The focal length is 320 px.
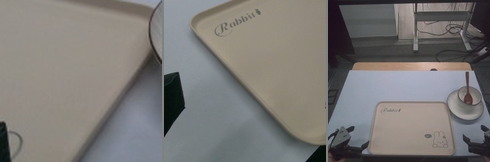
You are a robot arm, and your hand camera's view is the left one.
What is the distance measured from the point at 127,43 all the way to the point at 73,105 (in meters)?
0.080

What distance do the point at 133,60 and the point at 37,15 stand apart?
11.8 cm

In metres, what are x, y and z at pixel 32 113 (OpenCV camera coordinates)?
(-0.031, 0.022, 0.223)

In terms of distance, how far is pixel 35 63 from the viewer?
266mm

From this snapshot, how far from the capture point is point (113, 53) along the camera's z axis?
10.25 inches

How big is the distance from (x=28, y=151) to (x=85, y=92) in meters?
0.058

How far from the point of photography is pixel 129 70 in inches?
9.48

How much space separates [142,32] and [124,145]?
0.391 ft

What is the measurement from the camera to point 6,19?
1.060ft

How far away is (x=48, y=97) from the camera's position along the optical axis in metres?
0.232

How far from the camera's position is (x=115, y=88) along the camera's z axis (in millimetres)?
228

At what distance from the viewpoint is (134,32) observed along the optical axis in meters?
0.277

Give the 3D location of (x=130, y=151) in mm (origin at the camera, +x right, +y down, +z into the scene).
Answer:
(30, 42, 188)

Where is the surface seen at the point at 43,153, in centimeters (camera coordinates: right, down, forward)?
(-2.2, 4.4, 19.5)

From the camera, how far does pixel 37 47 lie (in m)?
0.282

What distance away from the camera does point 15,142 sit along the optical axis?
8.11 inches
